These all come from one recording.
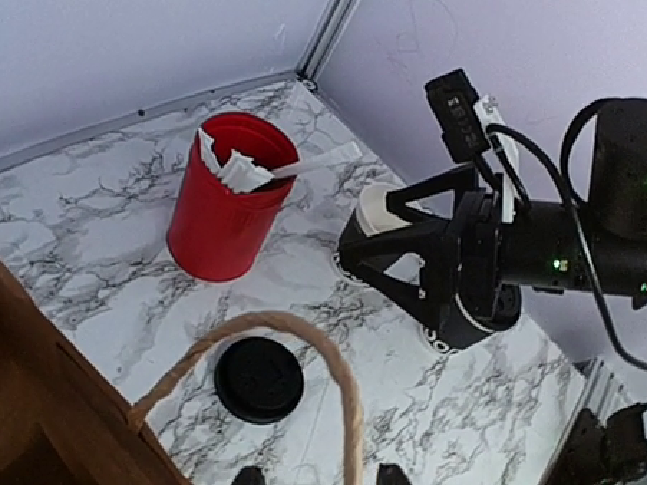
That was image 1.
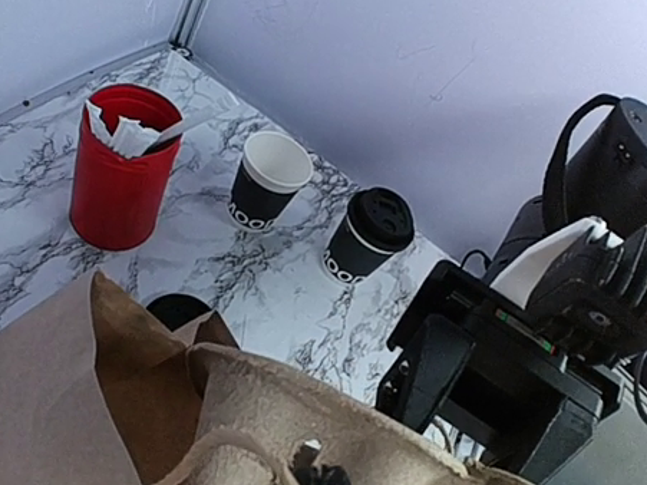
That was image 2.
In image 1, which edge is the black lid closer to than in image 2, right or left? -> Left.
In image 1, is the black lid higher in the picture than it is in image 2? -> No.
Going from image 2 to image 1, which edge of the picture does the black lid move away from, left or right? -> Right.
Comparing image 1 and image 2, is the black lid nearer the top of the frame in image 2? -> Yes.
